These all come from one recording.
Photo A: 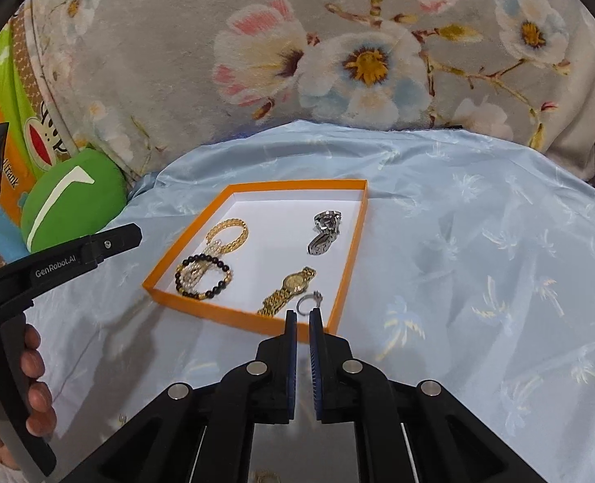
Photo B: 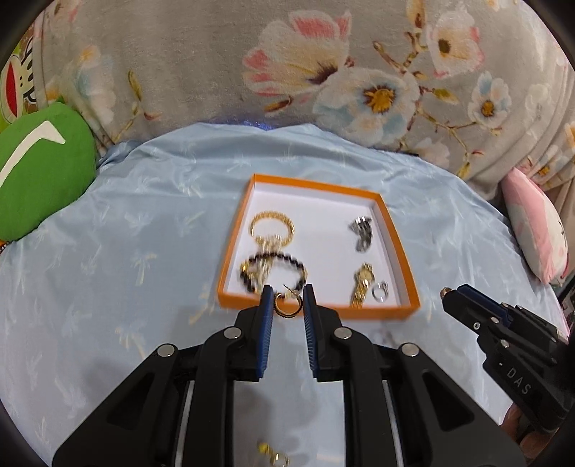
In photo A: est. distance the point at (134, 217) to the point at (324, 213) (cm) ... 39
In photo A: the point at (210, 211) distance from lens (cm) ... 34
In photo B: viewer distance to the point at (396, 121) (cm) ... 39
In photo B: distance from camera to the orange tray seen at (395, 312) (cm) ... 20
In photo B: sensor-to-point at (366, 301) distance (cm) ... 23
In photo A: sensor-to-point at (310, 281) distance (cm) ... 24
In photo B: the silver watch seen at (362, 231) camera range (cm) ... 30
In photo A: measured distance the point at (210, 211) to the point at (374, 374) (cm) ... 32
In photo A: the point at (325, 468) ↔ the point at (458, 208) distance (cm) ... 29
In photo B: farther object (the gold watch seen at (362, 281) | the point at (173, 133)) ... point at (173, 133)
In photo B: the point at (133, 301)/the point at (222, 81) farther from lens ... point at (222, 81)
